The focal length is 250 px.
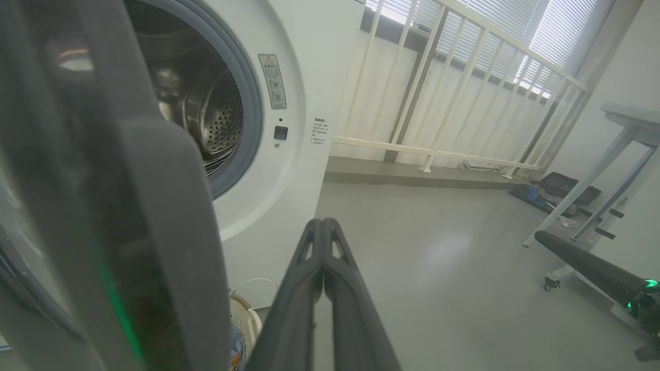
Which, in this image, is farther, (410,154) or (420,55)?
(410,154)

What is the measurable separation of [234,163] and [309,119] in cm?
14.2

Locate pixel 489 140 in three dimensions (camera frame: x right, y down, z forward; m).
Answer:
(1.190, -0.281, 1.865)

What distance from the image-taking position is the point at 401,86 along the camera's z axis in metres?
1.468

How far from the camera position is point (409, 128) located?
158.8 cm

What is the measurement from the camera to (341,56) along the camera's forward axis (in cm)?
38.8

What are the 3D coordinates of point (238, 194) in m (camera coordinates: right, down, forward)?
(-0.160, 0.027, 0.455)

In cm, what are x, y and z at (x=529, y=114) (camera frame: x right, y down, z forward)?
(153.0, -49.0, 189.2)

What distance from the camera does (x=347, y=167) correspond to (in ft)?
4.887

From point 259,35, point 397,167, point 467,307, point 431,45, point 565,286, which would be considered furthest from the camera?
point 397,167

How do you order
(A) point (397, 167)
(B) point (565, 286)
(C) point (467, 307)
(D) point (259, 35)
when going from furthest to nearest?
(A) point (397, 167) → (B) point (565, 286) → (C) point (467, 307) → (D) point (259, 35)

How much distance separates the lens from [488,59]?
1.498 m

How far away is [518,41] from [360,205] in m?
1.388

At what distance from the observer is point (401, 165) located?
5.644ft

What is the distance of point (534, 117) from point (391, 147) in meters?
1.277

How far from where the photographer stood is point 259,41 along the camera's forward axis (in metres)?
0.349

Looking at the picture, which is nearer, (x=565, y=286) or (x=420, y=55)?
(x=565, y=286)

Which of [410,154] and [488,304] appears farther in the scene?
[410,154]

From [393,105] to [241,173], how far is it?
50.23 inches

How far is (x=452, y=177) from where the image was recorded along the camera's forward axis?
1.711 metres

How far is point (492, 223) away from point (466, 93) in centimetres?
80.4

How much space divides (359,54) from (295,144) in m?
1.027

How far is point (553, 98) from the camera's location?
6.223 feet
